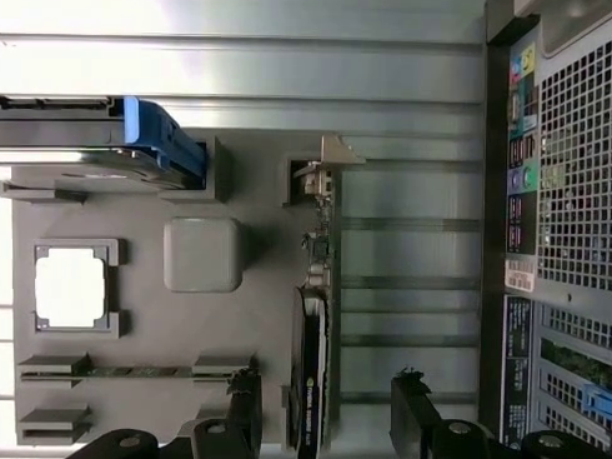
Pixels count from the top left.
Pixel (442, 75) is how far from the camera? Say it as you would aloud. thirty-three centimetres
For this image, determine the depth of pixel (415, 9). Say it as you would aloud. thirty-three centimetres
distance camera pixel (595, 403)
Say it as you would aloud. twenty-one centimetres
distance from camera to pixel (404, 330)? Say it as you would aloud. thirty-three centimetres
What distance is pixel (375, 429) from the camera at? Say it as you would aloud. thirty-three centimetres
